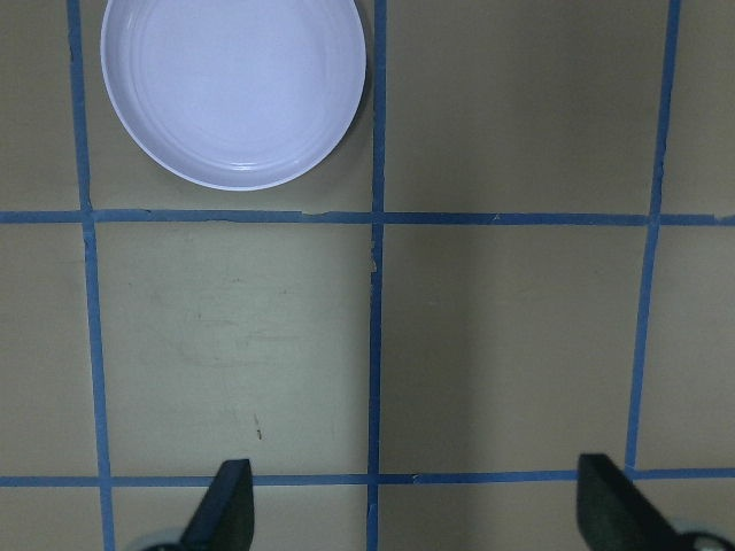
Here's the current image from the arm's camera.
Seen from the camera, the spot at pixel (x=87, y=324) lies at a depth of 18.1 inches.
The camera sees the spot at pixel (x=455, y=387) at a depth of 19.0 inches.
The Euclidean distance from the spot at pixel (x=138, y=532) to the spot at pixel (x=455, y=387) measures 12.7 inches.
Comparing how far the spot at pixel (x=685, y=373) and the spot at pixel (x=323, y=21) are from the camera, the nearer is the spot at pixel (x=323, y=21).
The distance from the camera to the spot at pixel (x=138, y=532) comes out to 19.3 inches.
